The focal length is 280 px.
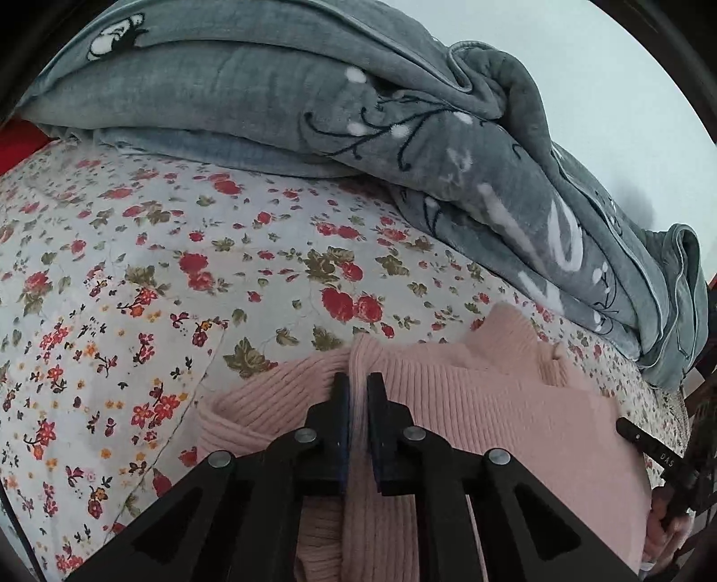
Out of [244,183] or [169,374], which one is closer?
[169,374]

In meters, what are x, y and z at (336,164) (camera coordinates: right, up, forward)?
(-0.018, 0.145, 0.248)

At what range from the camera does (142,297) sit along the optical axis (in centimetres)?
10.9

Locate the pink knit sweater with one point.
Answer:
[516, 403]

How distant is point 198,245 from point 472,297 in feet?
0.710

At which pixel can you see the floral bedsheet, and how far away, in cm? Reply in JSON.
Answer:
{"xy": [135, 251], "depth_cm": 12.4}

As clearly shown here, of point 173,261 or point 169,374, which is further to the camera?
point 173,261

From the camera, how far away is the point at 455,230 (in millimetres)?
254

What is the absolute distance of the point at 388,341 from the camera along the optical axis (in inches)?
6.33

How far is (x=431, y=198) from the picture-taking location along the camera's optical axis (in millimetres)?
249

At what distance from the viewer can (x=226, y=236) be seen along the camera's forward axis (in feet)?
0.545

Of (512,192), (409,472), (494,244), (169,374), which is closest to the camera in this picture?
(409,472)

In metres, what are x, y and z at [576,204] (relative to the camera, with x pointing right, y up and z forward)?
(0.263, 0.124, 0.228)

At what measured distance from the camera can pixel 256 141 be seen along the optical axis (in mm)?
209

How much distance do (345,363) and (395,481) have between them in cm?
6.6

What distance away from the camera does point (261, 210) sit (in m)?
0.198

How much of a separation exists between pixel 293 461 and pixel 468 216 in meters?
0.262

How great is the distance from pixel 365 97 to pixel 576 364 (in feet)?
1.137

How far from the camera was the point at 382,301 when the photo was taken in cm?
18.2
